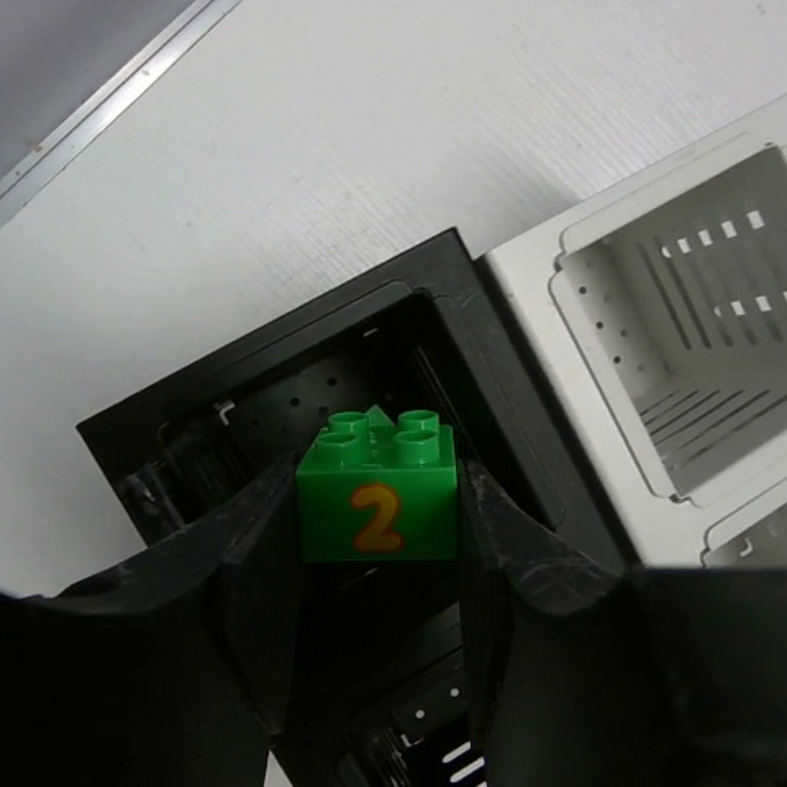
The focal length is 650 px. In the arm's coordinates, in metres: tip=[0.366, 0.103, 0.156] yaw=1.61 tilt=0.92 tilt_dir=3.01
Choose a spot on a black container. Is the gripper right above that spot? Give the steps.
Black container: at (261, 346)
Where the gripper would land: (382, 472)
Error right in the image ≈ -0.028 m
Error up in the image ≈ 0.030 m
Image right, in the arm's axes = (cos(yaw), sin(yaw)) = (cos(1.61), sin(1.61)) = (-0.039, 0.999)
Image up, in the arm's axes = (-sin(yaw), cos(yaw)) = (-0.999, -0.039)
Move = error right × image right + error up × image up = -0.028 × (-0.039, 0.999) + 0.030 × (-0.999, -0.039) = (-0.029, -0.029) m
New position = tip + move = (0.366, 0.103) + (-0.029, -0.029) = (0.337, 0.074) m
Distance to move = √((-0.029)² + (-0.029)²) = 0.041 m
Lined up (within 0.02 m)? 0.041 ≥ 0.02, so no
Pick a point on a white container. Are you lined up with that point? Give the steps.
White container: at (614, 212)
Where the gripper would land: (382, 472)
Error right in the image ≈ 0.065 m
Error up in the image ≈ 0.068 m
Image right, in the arm's axes = (cos(yaw), sin(yaw)) = (cos(1.61), sin(1.61)) = (-0.039, 0.999)
Image up, in the arm's axes = (-sin(yaw), cos(yaw)) = (-0.999, -0.039)
Move = error right × image right + error up × image up = 0.065 × (-0.039, 0.999) + 0.068 × (-0.999, -0.039) = (-0.070, 0.062) m
New position = tip + move = (0.366, 0.103) + (-0.070, 0.062) = (0.296, 0.165) m
Distance to move = √((-0.070)² + 0.062²) = 0.094 m
Lined up (within 0.02 m)? 0.094 ≥ 0.02, so no
